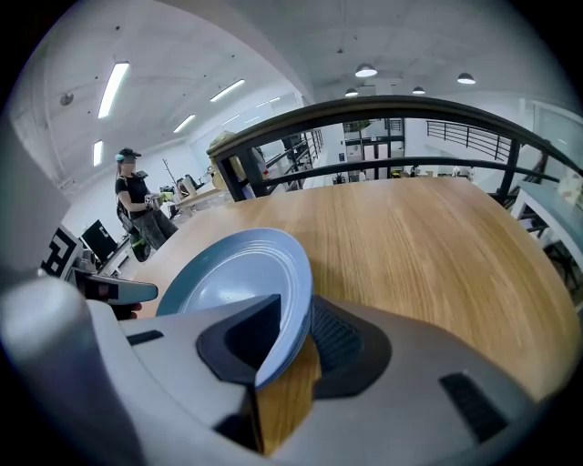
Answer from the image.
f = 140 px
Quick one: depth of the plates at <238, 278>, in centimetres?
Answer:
18
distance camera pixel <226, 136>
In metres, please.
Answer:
0.53
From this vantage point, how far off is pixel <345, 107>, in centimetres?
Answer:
33
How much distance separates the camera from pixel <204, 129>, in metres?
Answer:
3.91
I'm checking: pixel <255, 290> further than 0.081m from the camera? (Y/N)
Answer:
Y
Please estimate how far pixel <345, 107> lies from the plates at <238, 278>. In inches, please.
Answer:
21
